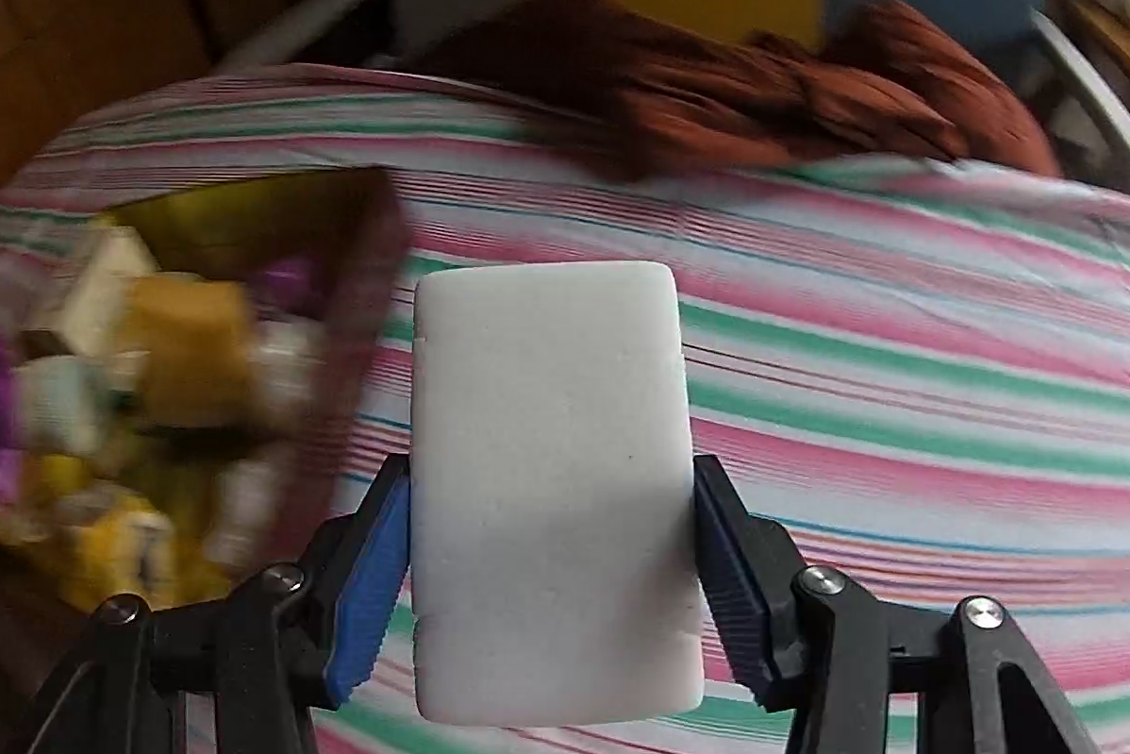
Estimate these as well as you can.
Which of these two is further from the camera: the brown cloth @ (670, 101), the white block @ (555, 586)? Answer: brown cloth
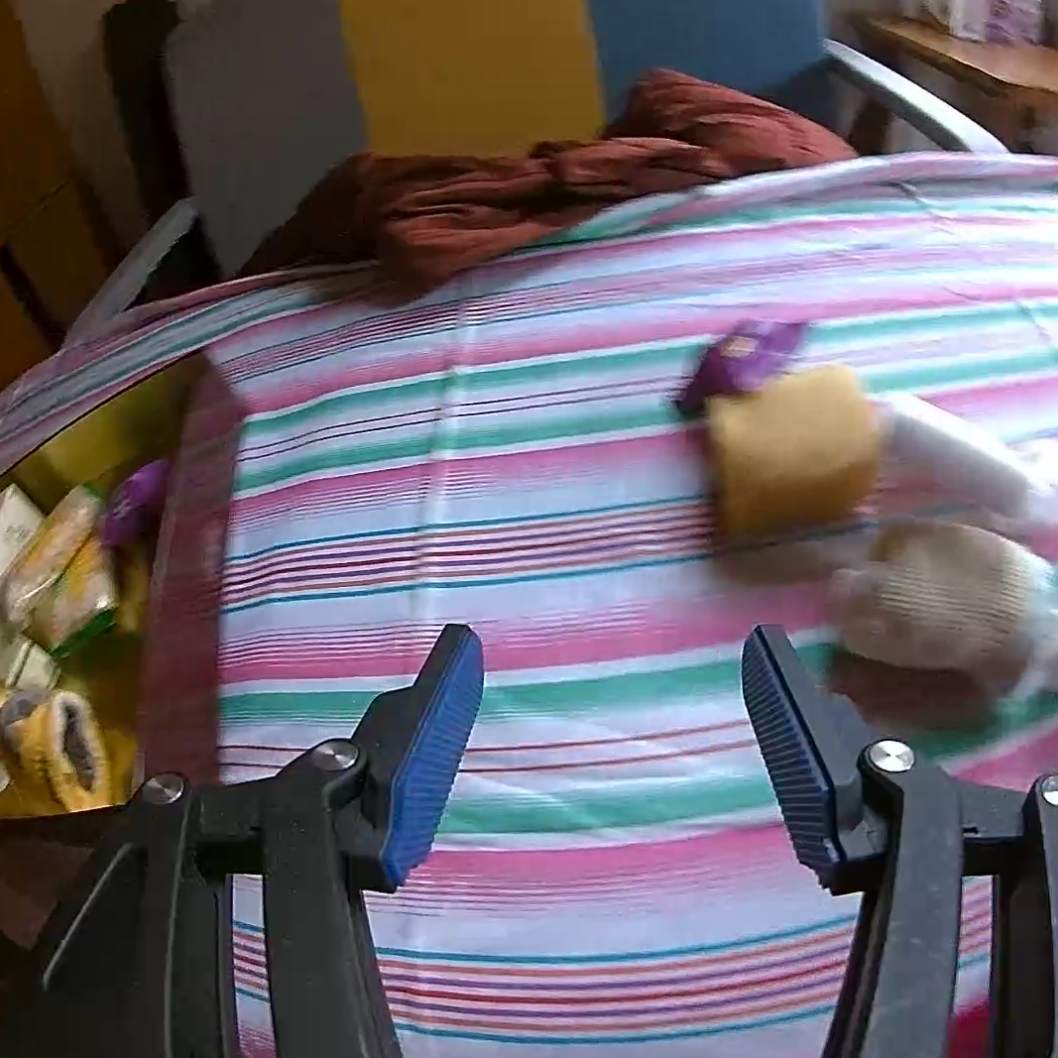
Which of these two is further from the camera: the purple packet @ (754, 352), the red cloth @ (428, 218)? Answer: red cloth
